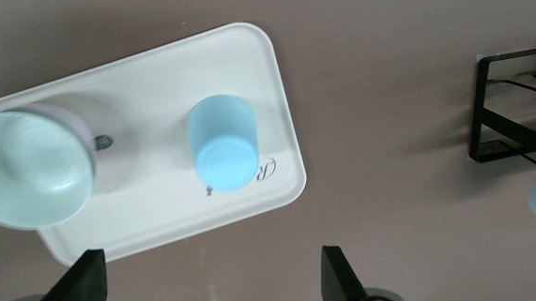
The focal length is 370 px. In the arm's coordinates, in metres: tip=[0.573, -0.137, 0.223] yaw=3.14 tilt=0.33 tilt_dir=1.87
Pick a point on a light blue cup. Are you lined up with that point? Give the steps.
Light blue cup: at (222, 122)
Spot straight below the gripper: (204, 88)
Gap right in the picture ≈ 0.014 m
Gap up in the picture ≈ -0.013 m
Picture right, in the arm's axes = (cos(yaw), sin(yaw)) = (cos(3.14), sin(3.14)) = (-1.000, 0.002)
Picture up, in the arm's axes = (-sin(yaw), cos(yaw)) = (-0.002, -1.000)
Move = gap right × picture right + gap up × picture up = 0.014 × (-1.000, 0.002) + (-0.013) × (-0.002, -1.000) = (-0.014, 0.013) m
Goal = tip + move = (0.573, -0.137) + (-0.014, 0.013) = (0.559, -0.124) m
Length of the move = √((-0.014)² + 0.013²) = 0.019 m
Lined up (within 0.02 m)? 0.019 < 0.02, so yes
